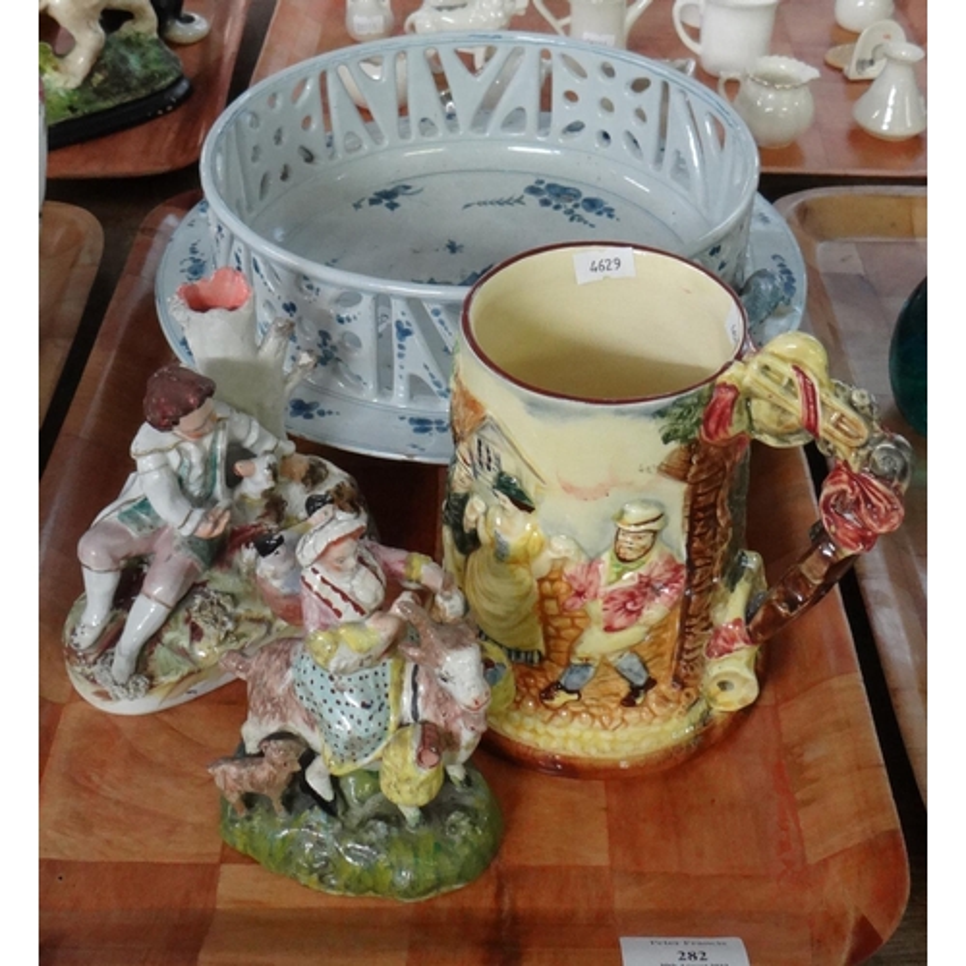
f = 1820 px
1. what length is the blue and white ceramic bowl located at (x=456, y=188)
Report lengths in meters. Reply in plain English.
Approximately 0.230 metres.
